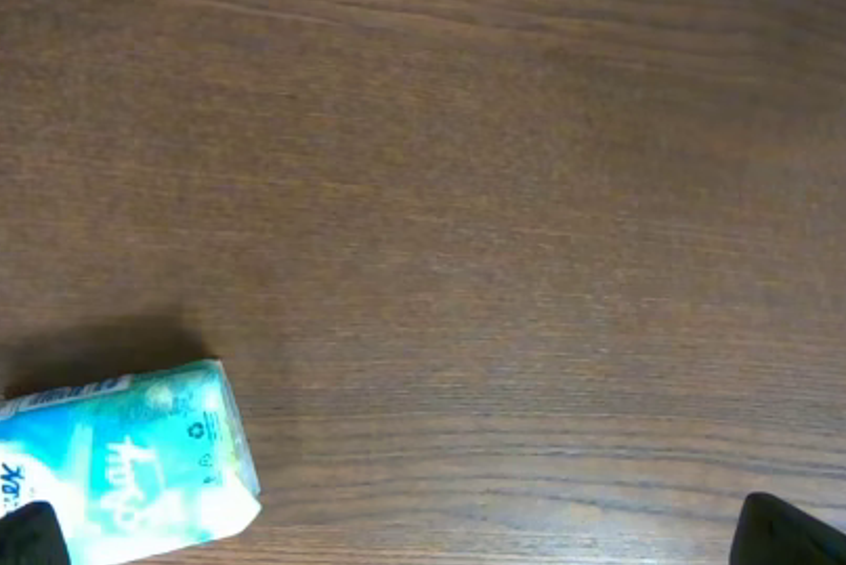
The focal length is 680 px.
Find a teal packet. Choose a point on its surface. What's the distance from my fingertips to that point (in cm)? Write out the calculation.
Where the fingertips would meet: at (398, 536), depth ≈ 9.5 cm
Teal packet: at (120, 448), depth ≈ 19.6 cm
Ahead = object depth − fingertip depth = 19.6 − 9.5 = 10.1 cm
Right of the fingertips ≈ -8.1 cm
Down from the fingertips ≈ 1.1 cm
Total distance = √(ahead² + right² + down²) = √(10.1² + (-8.1)² + 1.1²) = 13.0 cm
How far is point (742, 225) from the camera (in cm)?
24.8
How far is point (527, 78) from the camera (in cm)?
23.2
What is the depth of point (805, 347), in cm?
25.7
